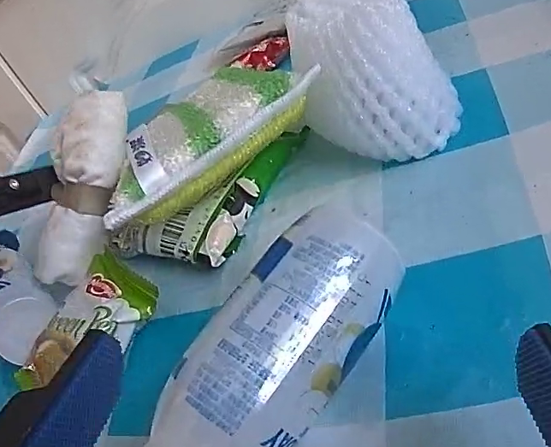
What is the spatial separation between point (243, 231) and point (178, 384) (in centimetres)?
10.7

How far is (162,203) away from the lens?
0.671 feet

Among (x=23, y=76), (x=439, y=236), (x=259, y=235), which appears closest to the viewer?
(x=439, y=236)

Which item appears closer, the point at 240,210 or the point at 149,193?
the point at 149,193

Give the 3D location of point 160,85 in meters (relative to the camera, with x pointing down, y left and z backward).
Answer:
(-0.115, 0.099, -0.430)

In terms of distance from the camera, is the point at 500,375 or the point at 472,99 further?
the point at 472,99

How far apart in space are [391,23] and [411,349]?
0.397ft

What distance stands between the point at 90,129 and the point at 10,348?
0.382 ft

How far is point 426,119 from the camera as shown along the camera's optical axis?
0.660 ft

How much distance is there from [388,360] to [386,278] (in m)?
0.028

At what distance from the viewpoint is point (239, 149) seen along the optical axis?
20.9cm

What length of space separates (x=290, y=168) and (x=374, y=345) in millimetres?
113

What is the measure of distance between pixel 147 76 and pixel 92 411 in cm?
41.3

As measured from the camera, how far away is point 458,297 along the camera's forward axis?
16.0cm

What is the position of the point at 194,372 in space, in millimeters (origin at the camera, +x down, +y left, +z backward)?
(40, 22, -137)

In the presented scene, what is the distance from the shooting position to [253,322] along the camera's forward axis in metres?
0.139

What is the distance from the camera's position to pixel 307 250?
14.8cm

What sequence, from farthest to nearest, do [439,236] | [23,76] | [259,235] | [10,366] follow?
[23,76] → [10,366] → [259,235] → [439,236]

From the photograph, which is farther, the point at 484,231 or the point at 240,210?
the point at 240,210

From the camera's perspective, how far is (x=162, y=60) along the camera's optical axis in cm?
48.1

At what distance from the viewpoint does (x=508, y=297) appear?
0.495ft

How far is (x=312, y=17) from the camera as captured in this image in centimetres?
20.3

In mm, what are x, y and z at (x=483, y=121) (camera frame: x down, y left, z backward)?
(-43, -88, -209)
